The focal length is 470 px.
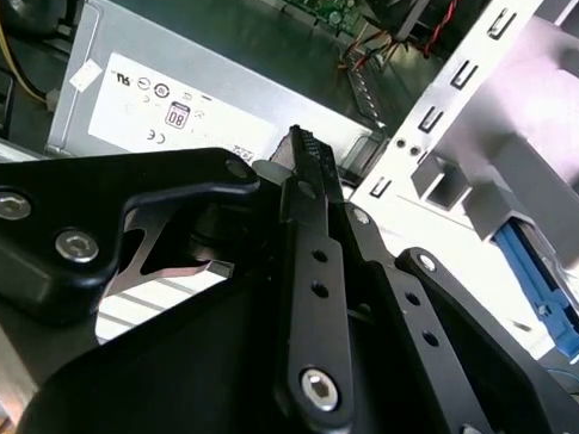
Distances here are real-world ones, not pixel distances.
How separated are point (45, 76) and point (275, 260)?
284 millimetres

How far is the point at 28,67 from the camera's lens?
0.305m

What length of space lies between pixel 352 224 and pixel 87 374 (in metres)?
0.075

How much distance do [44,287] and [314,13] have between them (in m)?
0.295

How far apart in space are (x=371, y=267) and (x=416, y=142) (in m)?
0.115

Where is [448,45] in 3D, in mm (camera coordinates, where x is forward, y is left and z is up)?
(189, -64, 69)

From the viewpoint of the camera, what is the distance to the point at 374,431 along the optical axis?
0.070 m

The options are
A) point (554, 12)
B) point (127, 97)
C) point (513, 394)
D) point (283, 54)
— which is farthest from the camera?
point (554, 12)

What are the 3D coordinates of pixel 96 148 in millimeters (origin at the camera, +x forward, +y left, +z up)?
(218, 92, 33)

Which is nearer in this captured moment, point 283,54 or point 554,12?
point 283,54

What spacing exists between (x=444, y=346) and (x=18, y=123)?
231mm

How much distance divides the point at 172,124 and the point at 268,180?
0.107m

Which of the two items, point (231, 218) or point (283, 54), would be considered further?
point (283, 54)

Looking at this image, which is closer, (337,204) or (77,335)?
(77,335)

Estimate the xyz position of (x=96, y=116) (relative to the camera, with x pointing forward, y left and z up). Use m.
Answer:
(0.209, 0.088, 0.046)

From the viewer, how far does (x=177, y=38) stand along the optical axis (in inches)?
7.44

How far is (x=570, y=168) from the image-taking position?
0.398m

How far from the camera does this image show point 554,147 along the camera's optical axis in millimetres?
387

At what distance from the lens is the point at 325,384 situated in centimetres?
6.5

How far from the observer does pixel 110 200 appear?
0.084 metres

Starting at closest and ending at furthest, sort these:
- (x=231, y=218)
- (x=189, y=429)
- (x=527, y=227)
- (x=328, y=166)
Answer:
(x=189, y=429) → (x=231, y=218) → (x=328, y=166) → (x=527, y=227)

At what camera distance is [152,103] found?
0.673 feet

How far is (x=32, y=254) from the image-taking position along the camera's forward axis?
67 mm
